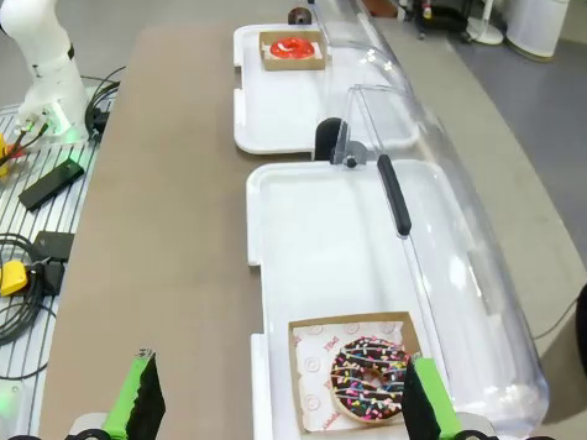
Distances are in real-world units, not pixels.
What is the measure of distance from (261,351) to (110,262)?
0.830 feet

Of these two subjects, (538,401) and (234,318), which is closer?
(538,401)

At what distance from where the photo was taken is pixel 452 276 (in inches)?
14.87

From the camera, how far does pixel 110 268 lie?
57.1 centimetres

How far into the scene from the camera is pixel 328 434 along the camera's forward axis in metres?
0.42

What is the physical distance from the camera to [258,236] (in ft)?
1.94

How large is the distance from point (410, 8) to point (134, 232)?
3220 mm

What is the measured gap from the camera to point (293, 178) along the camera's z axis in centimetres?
66.4

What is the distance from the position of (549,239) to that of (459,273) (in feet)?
5.66

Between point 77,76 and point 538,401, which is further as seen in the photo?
point 77,76

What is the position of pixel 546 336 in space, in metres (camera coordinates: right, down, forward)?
(0.971, 0.426, 1.476)

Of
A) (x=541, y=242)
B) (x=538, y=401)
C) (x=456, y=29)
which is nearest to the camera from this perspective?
(x=538, y=401)

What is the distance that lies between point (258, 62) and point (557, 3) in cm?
308.9

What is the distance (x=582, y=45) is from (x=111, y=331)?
442.0cm

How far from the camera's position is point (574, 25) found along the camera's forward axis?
365.4 cm

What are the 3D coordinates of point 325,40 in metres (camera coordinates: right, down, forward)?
(0.052, -0.273, 0.645)

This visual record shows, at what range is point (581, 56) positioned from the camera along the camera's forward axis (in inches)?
123.36

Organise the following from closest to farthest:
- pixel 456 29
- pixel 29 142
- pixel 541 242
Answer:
pixel 29 142, pixel 541 242, pixel 456 29

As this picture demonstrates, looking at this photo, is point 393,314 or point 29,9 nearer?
point 393,314

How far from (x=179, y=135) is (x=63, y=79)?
1.325ft

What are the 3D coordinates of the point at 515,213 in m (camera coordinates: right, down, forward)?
(1.021, -0.041, 1.885)

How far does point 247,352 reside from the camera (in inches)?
19.73

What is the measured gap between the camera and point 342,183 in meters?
0.67
